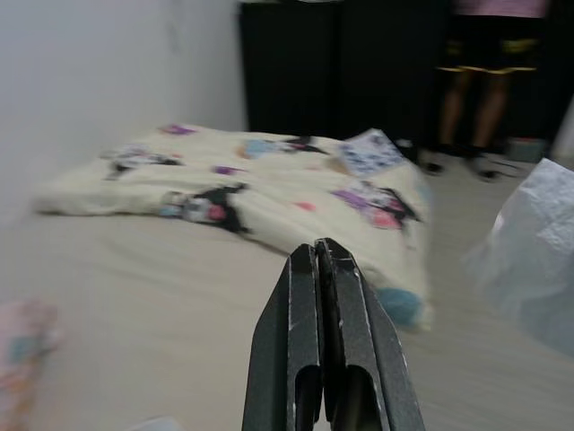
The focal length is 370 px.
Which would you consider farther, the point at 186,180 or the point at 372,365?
the point at 186,180

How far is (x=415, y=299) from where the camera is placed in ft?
2.123

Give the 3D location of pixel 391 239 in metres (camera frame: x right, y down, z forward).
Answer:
(0.203, 0.047, 0.737)

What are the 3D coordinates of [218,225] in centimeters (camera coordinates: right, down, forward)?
(-15.5, 2.2, 80.8)

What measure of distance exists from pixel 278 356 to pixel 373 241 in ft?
2.165

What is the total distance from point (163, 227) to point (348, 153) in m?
0.551

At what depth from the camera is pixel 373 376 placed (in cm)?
6.5

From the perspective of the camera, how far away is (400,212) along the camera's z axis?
858 millimetres

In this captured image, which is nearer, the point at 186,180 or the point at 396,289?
the point at 396,289

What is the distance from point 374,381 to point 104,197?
3.050 feet

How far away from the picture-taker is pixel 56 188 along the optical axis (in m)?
0.904

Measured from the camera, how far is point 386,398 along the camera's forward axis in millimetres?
64

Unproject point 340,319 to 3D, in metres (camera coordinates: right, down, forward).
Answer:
(0.010, 0.021, 0.074)

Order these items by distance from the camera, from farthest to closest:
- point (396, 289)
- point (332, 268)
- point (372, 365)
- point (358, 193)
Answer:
point (358, 193) → point (396, 289) → point (332, 268) → point (372, 365)

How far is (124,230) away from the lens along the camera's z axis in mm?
823

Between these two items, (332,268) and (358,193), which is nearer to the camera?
(332,268)

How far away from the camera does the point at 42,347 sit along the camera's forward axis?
1.713 ft

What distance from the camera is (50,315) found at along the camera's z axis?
59.3 centimetres

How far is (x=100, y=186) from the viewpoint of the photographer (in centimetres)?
89.9

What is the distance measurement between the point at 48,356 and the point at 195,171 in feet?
1.810

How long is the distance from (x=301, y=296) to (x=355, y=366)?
19 millimetres

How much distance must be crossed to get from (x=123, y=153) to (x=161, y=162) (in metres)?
0.133

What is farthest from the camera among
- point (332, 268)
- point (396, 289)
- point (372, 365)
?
point (396, 289)
